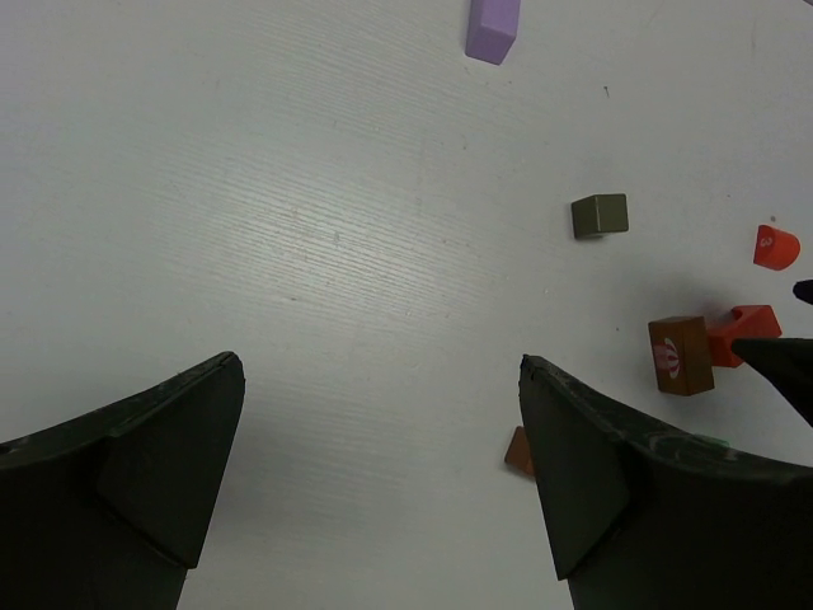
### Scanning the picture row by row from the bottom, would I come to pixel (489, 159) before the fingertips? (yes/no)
no

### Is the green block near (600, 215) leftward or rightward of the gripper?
right

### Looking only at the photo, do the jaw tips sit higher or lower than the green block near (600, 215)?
lower

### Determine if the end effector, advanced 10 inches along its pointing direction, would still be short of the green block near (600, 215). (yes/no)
no

